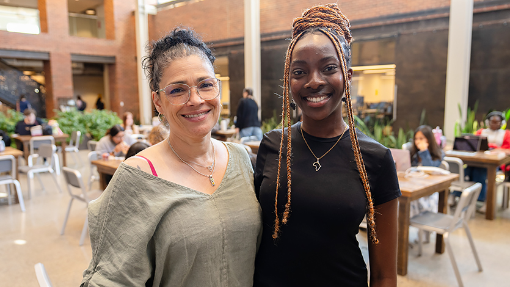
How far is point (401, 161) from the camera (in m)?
3.35
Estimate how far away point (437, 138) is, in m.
4.97
